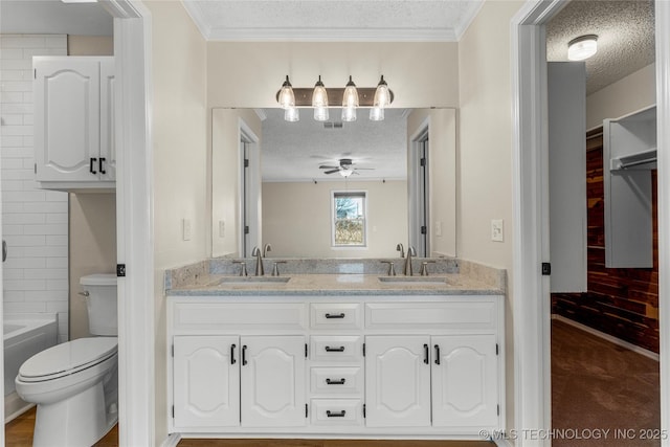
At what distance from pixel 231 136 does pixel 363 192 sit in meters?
0.97

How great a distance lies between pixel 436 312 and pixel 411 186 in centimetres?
96

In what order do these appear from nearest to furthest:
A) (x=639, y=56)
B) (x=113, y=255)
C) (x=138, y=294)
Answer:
1. (x=138, y=294)
2. (x=113, y=255)
3. (x=639, y=56)

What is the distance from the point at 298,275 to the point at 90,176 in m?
1.35

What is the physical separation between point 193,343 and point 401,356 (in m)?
1.08

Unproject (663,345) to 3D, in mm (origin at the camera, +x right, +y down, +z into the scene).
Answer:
(904, 337, 1073)

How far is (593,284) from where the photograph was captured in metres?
4.14

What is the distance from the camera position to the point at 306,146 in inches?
106

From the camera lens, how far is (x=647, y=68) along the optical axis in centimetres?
348

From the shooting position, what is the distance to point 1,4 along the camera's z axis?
2352 millimetres

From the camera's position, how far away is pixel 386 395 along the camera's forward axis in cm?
201

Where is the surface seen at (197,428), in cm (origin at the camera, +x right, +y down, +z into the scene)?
(-71, 107, 202)

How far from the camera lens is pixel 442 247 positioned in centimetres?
259

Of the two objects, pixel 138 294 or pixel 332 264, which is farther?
pixel 332 264

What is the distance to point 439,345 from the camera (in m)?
2.00

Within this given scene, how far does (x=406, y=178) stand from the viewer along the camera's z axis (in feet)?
8.70

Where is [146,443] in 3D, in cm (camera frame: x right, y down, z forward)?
(-87, 101, 180)

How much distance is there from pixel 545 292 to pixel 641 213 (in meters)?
2.39

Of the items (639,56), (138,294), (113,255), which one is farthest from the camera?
(639,56)

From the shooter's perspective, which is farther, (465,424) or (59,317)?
(59,317)

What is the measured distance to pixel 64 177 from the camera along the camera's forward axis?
2.19 metres

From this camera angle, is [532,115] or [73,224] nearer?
[532,115]

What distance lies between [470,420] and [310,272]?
128cm
